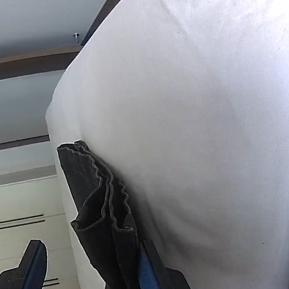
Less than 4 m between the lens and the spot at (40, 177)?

yes

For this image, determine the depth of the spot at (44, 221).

approx. 2.63 m

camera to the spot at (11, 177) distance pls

approx. 2.64 m

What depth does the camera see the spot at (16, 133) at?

approx. 3.30 m

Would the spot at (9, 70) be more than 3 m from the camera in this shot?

no

